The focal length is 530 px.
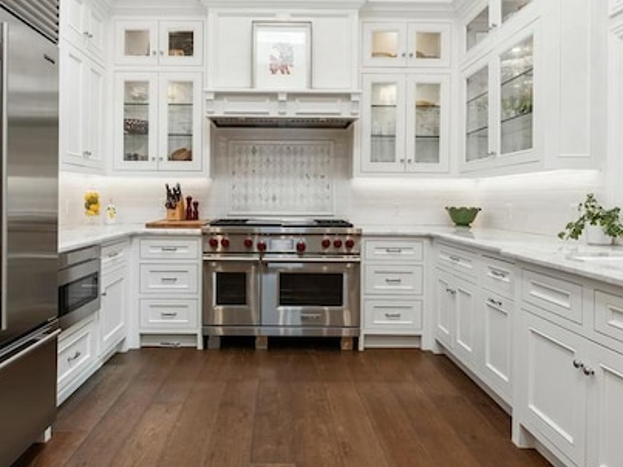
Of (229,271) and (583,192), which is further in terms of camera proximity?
(229,271)

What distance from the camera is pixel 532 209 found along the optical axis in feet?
12.4

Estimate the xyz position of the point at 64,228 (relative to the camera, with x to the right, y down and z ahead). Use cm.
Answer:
(-183, -4, 378)

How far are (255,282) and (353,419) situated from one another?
147 centimetres

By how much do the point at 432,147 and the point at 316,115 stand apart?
108 centimetres

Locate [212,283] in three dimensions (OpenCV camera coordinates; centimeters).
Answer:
(-75, 38, 395)

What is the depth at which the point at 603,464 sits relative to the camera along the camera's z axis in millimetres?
1930

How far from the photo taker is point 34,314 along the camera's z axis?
2098mm

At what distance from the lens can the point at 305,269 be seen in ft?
13.1

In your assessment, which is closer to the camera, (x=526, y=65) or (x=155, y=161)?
(x=526, y=65)

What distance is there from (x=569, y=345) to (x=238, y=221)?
2.62 m

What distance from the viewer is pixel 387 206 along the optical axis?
4.71 m

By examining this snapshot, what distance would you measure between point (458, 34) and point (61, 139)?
3203 millimetres

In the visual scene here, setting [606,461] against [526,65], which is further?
[526,65]

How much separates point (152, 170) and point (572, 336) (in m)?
3.31

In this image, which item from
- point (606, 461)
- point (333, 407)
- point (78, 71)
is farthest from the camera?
point (78, 71)

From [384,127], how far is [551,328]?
254 cm

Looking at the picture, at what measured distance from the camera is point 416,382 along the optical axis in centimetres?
338

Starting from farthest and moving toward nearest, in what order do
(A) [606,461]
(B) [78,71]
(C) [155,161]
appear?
(C) [155,161] → (B) [78,71] → (A) [606,461]

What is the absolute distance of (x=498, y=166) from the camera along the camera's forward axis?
3.61 m

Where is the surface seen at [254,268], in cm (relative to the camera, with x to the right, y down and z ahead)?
(-44, 26, 395)

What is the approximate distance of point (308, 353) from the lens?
155 inches

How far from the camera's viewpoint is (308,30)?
408cm
